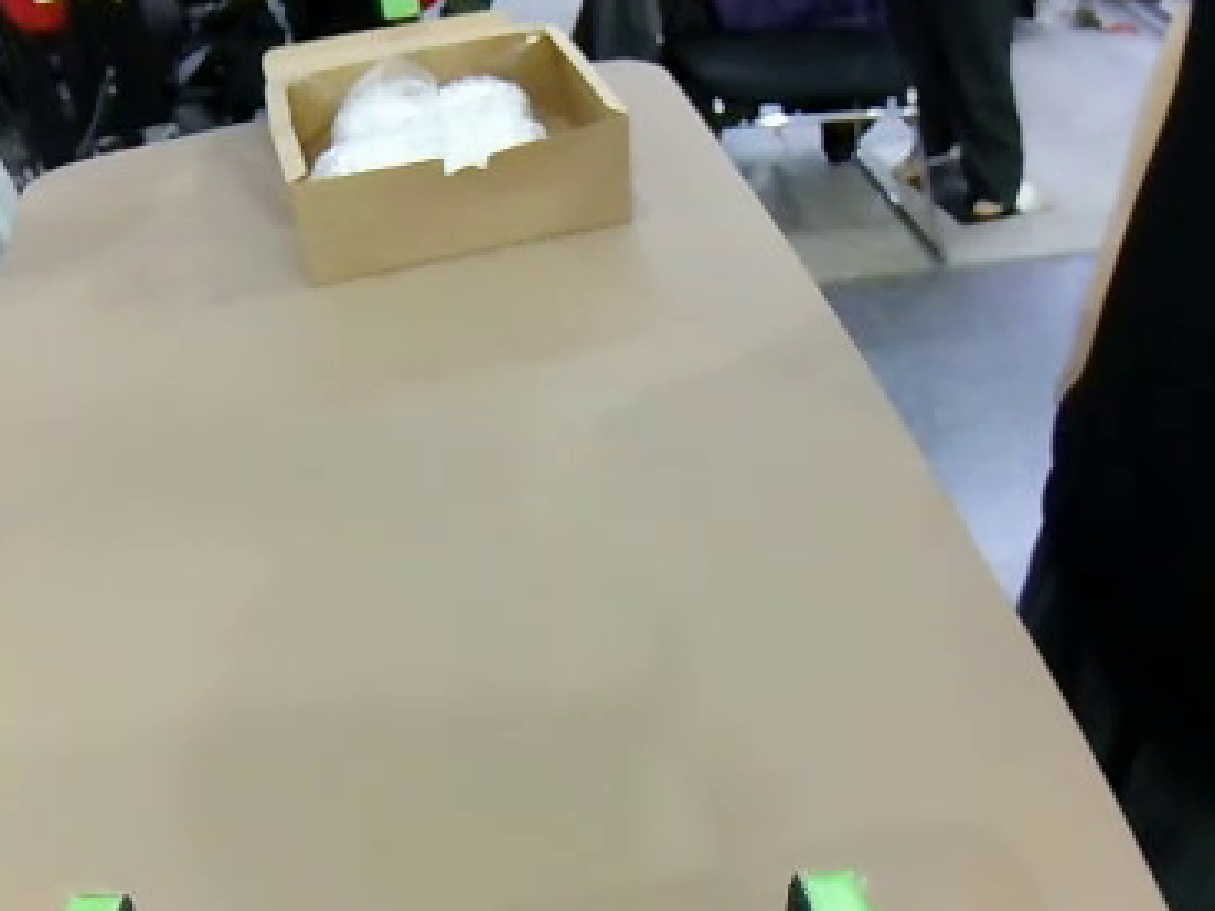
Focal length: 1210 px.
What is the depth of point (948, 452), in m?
1.921
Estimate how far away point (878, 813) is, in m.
0.502
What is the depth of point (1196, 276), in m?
0.530
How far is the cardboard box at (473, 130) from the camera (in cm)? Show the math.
Real span ≈ 23.6 cm
Opposite edges: (281, 170), (616, 102)
Span in pixels = √((616 − 281)² + (170 − 102)²) = 342 px
Depth = focal length × real span ÷ span in pixels = 1210 × 23.6 ÷ 342 = 83.5 cm
